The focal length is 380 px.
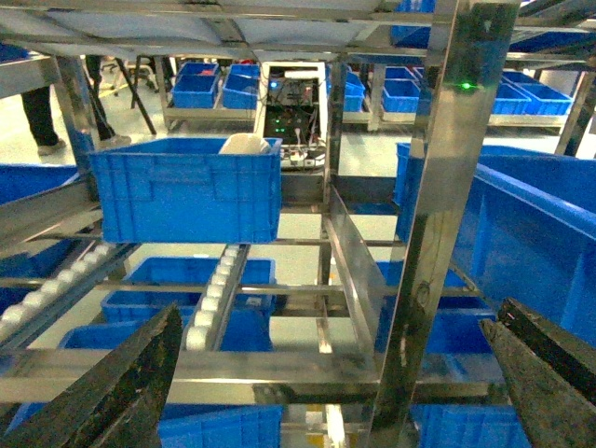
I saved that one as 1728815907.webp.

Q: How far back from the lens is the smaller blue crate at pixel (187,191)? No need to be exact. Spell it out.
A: Sixty-five centimetres
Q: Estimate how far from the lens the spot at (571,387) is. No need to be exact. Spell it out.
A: Eight centimetres
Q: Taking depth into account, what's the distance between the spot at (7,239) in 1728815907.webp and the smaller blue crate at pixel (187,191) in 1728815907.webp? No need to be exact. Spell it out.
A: Forty centimetres
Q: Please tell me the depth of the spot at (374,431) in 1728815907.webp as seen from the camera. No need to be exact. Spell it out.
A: Forty centimetres
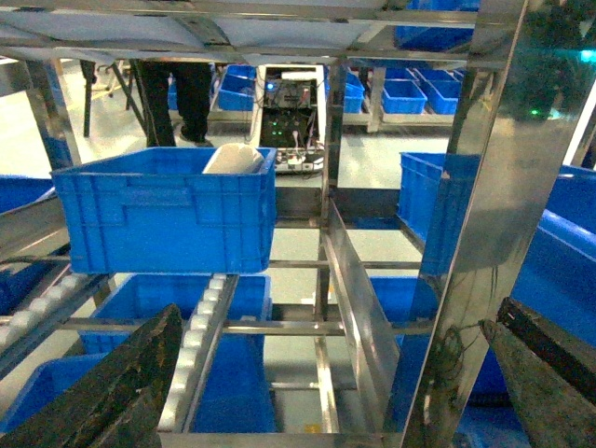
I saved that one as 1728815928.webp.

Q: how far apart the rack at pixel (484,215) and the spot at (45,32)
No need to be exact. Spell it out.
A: Fifty-nine centimetres
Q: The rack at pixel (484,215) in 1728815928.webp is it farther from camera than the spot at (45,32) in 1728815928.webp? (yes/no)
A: No
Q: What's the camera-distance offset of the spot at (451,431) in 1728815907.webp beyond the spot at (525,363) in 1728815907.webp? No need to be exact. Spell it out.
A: Fifty-eight centimetres
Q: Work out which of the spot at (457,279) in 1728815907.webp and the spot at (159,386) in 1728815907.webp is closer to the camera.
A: The spot at (159,386) in 1728815907.webp
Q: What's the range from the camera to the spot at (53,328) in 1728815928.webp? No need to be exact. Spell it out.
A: Fifty-two centimetres
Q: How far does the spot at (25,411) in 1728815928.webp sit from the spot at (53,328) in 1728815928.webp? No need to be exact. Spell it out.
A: Twenty-seven centimetres
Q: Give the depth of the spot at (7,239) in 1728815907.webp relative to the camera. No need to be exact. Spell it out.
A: Seventy-three centimetres
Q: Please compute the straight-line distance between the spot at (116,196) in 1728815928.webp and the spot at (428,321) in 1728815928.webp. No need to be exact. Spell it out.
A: Fifty centimetres
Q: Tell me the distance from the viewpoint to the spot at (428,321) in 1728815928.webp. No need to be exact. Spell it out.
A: Twenty-two centimetres
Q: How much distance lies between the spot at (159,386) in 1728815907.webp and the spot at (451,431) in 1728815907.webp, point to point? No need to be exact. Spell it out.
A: Seventy-three centimetres
